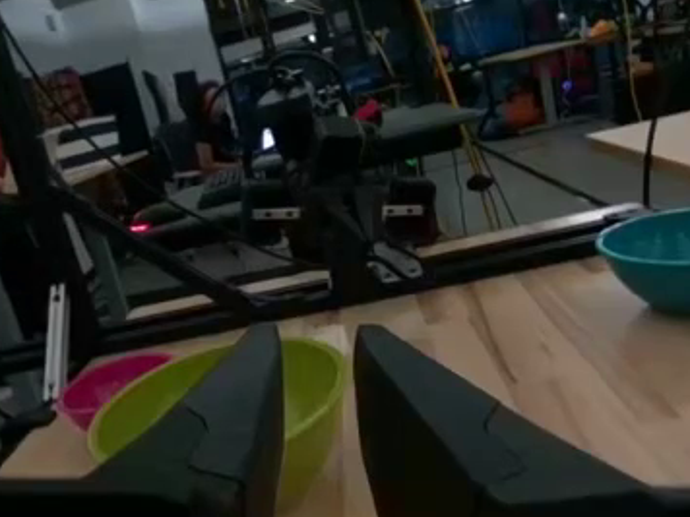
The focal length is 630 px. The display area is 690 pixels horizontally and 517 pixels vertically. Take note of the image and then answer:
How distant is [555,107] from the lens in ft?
17.389

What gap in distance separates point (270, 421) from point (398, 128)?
1.257 meters

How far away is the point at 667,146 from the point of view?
3.635 feet

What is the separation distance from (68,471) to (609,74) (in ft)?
17.921

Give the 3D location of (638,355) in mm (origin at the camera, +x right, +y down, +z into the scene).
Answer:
(236, 79, 553)

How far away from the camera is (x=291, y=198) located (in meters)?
0.606

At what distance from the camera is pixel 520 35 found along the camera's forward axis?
5180 mm

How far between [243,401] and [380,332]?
3.5 cm

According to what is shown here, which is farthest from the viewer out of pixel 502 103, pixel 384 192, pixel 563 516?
pixel 502 103

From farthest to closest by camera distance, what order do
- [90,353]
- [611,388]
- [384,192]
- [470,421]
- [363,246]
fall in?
[90,353] > [384,192] > [363,246] > [611,388] > [470,421]

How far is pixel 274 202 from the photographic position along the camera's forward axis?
58.9 centimetres

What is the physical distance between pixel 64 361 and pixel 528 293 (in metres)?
0.555

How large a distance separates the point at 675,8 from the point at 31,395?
5459 millimetres

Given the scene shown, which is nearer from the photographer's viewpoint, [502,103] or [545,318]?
[545,318]

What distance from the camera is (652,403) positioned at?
48.4 centimetres

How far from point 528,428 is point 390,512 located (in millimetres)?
29

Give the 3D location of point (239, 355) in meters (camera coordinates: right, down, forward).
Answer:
(-0.016, 0.014, 0.092)

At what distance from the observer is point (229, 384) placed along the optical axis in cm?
8.0

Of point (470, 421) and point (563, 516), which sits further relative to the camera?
point (470, 421)

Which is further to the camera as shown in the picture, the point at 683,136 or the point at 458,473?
the point at 683,136

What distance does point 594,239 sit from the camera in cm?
81.1

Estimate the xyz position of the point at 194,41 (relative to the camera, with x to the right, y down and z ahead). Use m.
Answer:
(-1.171, -1.690, 4.765)

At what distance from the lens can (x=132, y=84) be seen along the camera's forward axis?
4.530m
